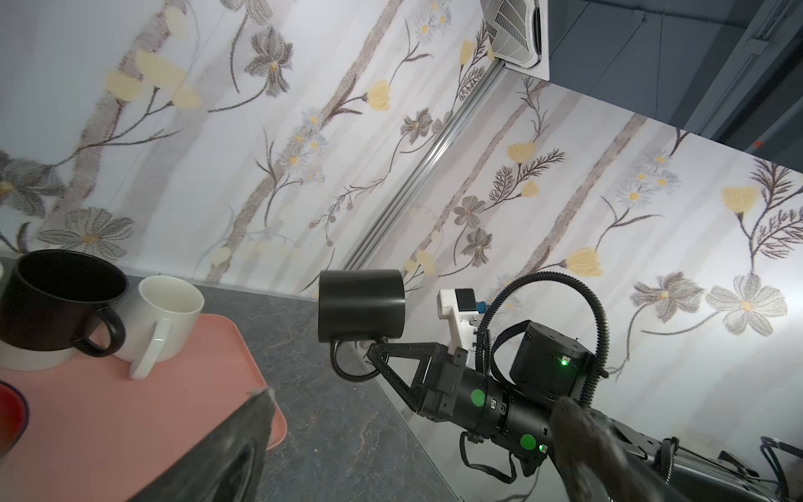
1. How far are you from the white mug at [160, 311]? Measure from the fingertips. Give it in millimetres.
436 millimetres
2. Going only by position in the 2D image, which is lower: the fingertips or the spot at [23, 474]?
the spot at [23, 474]
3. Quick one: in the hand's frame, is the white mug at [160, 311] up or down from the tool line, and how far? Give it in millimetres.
150 millimetres down
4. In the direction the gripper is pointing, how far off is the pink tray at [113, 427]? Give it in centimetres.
14.2 centimetres
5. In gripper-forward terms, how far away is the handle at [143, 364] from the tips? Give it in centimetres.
19.6 centimetres
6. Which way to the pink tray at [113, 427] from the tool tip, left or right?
left
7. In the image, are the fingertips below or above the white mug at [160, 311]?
below
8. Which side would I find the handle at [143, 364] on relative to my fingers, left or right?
left
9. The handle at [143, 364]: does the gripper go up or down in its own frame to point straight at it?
down
